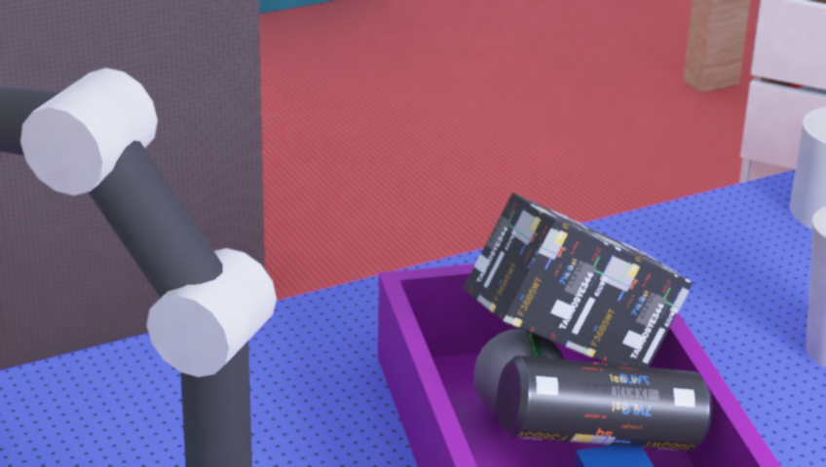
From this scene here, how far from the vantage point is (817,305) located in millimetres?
1264

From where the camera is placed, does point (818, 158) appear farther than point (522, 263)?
Yes

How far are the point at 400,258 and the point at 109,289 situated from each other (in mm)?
567

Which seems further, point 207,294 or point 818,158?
point 818,158

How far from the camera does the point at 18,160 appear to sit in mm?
2550

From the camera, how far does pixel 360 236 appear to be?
3112mm

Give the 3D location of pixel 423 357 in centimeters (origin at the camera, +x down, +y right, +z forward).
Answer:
(8.5, 0.7, 114.8)

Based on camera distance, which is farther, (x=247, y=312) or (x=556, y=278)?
(x=556, y=278)

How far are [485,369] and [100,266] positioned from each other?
1.62 m

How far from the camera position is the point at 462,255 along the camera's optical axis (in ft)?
4.65

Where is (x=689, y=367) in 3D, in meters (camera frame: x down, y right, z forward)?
(0.092, 0.190, 1.159)

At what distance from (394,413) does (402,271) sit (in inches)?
4.17

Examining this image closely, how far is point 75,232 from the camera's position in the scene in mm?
2655

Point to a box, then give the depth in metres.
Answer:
(576, 285), 1.129 metres

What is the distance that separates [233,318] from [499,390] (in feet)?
0.78

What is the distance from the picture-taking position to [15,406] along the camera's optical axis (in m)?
1.22

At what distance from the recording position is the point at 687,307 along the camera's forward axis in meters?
1.35

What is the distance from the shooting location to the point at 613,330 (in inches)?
45.42
